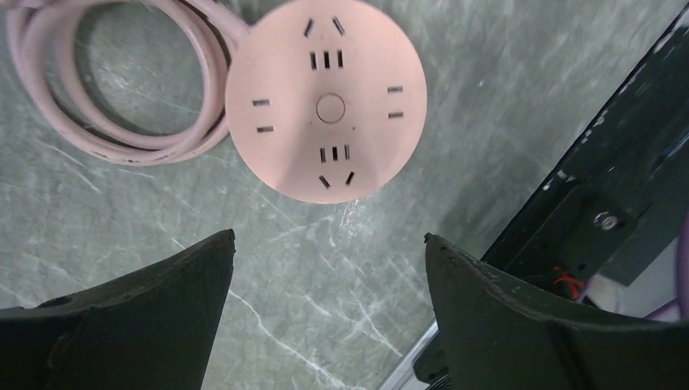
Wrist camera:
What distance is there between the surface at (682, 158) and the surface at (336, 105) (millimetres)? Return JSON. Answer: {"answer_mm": 245}
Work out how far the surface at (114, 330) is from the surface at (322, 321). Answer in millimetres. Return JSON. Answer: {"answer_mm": 212}
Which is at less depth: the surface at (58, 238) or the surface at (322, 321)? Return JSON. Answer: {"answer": "surface at (58, 238)"}
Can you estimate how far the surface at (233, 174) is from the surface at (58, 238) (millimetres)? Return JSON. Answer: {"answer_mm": 119}
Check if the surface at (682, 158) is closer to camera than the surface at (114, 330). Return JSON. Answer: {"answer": false}
